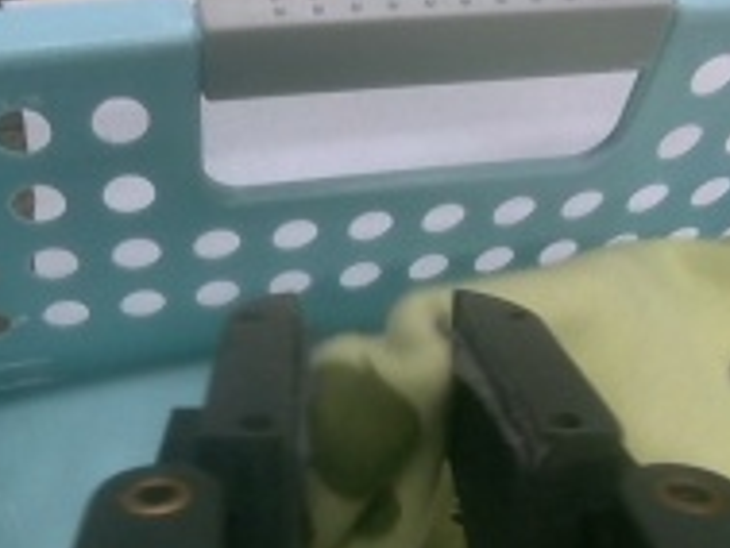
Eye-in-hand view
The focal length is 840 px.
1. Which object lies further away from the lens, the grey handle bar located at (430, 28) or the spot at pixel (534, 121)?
the spot at pixel (534, 121)
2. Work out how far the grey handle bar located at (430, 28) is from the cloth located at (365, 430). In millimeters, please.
72 millimeters
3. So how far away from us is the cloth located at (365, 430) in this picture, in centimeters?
9.3 centimeters
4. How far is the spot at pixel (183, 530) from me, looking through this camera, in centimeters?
6.5 centimeters
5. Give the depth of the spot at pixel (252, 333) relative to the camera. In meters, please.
0.097 meters
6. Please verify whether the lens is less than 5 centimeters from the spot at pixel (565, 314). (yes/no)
no
